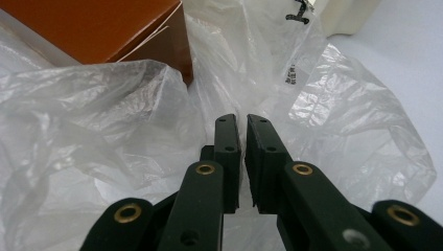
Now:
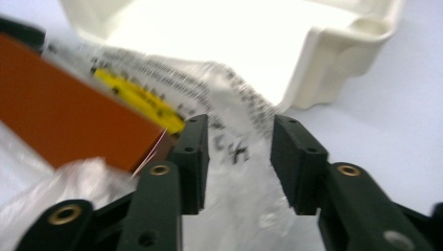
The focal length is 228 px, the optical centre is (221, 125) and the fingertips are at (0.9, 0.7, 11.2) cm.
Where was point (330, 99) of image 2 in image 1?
[354, 30]
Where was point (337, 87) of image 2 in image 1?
[364, 17]
